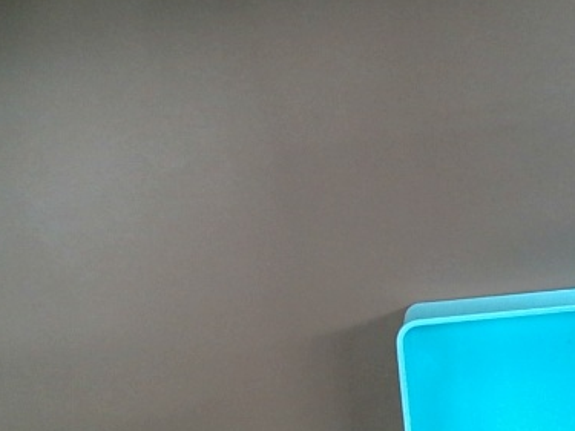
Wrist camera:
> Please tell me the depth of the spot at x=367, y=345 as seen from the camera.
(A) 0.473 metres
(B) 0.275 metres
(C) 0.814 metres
(A) 0.473 metres
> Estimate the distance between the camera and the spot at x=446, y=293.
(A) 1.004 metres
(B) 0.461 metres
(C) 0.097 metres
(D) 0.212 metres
(B) 0.461 metres
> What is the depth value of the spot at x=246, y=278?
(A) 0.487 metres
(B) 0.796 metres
(A) 0.487 metres
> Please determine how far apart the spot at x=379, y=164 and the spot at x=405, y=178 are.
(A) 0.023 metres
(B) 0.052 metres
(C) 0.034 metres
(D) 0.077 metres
(A) 0.023 metres
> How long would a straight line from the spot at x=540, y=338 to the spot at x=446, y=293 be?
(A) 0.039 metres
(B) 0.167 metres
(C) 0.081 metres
(C) 0.081 metres
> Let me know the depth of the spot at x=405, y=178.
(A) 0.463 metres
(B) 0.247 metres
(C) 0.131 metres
(A) 0.463 metres
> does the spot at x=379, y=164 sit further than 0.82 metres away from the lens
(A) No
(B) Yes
(A) No
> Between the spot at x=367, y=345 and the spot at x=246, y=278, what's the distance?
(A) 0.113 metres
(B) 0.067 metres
(A) 0.113 metres
